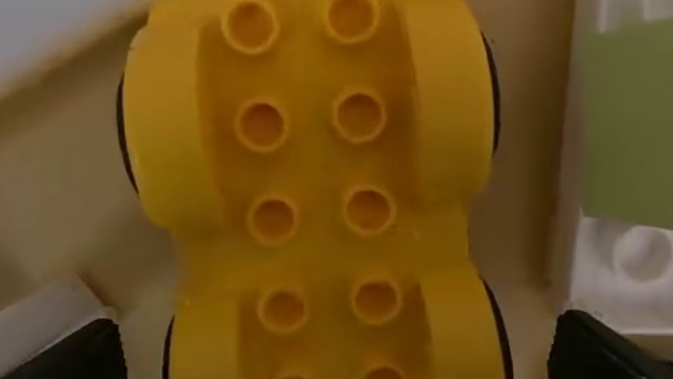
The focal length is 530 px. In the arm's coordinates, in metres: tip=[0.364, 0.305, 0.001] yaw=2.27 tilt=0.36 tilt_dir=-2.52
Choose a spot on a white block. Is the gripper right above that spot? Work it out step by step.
White block: pixel (642, 273)
Going straight down, the gripper lands at: (333, 346)
Gap right in the image ≈ 0.067 m
Gap up in the image ≈ 0.008 m
Image right, in the arm's axes = (cos(yaw), sin(yaw)) = (cos(2.27), sin(2.27)) = (-0.644, 0.765)
Image up, in the arm's axes = (-sin(yaw), cos(yaw)) = (-0.765, -0.644)
Move = gap right · image right + gap up · image up = 0.067 · (-0.644, 0.765) + 0.008 · (-0.765, -0.644) = (-0.049, 0.046) m
Goal = tip + move = (0.364, 0.305) + (-0.049, 0.046) = (0.315, 0.351) m
Distance to move = √((-0.049)² + 0.046²) = 0.067 m
Lined up (within 0.02 m)? 0.067 ≥ 0.02, so no
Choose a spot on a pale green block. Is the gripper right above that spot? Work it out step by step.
Pale green block: pixel (649, 125)
Going straight down, the gripper lands at: (333, 346)
Gap right in the image ≈ 0.053 m
Gap up in the image ≈ 0.041 m
Image right, in the arm's axes = (cos(yaw), sin(yaw)) = (cos(2.27), sin(2.27)) = (-0.644, 0.765)
Image up, in the arm's axes = (-sin(yaw), cos(yaw)) = (-0.765, -0.644)
Move = gap right · image right + gap up · image up = 0.053 · (-0.644, 0.765) + 0.041 · (-0.765, -0.644) = (-0.065, 0.014) m
Goal = tip + move = (0.364, 0.305) + (-0.065, 0.014) = (0.299, 0.319) m
Distance to move = √((-0.065)² + 0.014²) = 0.066 m
Lined up (within 0.02 m)? 0.066 ≥ 0.02, so no
